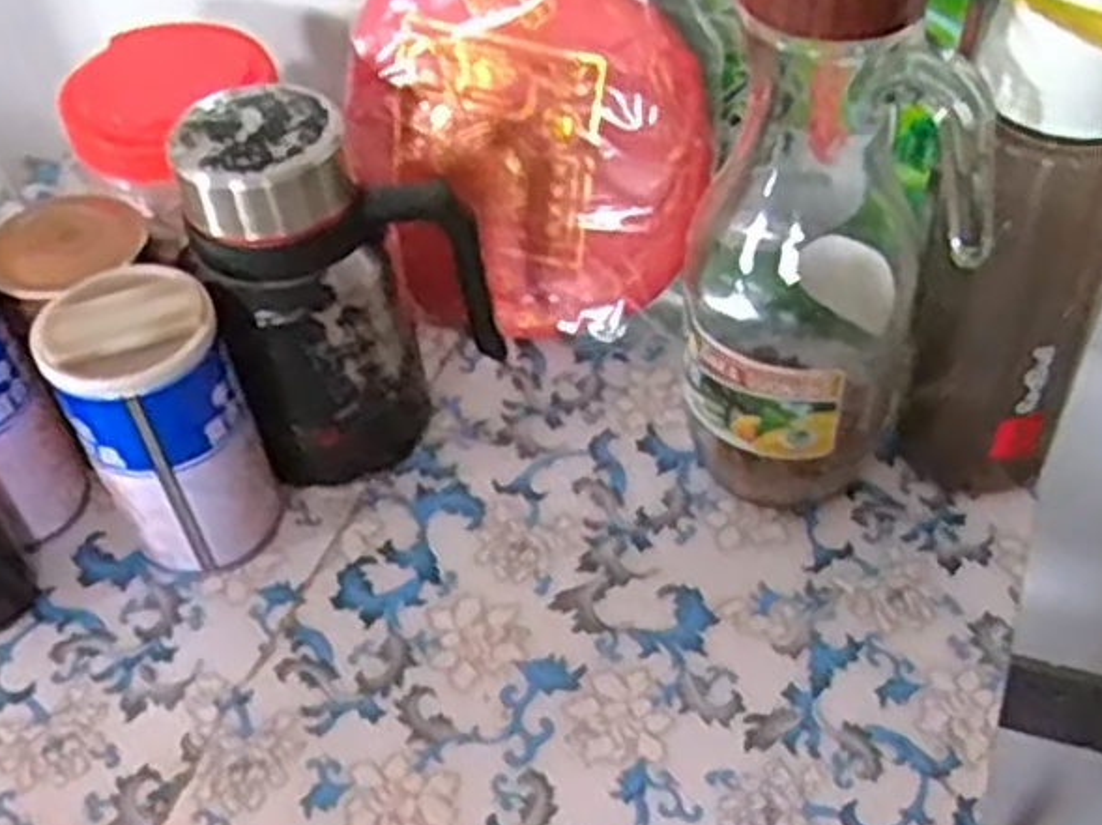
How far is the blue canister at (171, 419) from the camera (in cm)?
52.6
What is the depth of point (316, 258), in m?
0.511
